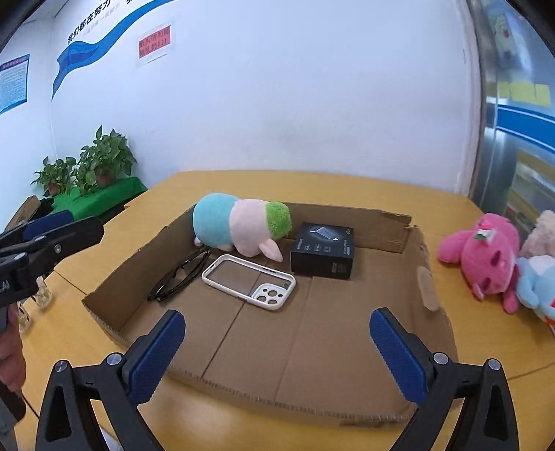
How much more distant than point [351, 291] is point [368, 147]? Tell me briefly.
The difference in camera distance, point [368, 147] minus point [351, 291], is 449 millimetres.

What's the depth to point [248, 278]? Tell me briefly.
The estimated depth of point [248, 278] from the camera is 358 millimetres.

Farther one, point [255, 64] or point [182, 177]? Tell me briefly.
Of point [255, 64] and point [182, 177], the camera is farther from point [182, 177].

